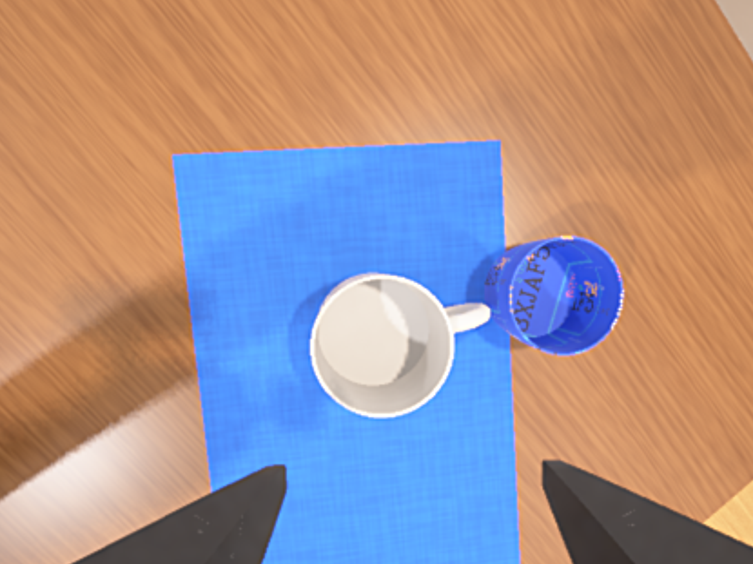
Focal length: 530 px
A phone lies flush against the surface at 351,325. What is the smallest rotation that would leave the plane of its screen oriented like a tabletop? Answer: About 0 deg
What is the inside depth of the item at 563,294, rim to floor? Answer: About 5.8 cm
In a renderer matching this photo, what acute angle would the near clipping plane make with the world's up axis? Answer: About 85 deg
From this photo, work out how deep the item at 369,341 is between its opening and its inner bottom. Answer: About 7.4 cm
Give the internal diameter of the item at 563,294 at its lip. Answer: About 7.0 cm
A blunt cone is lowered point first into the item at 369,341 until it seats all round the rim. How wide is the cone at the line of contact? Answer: About 7.8 cm
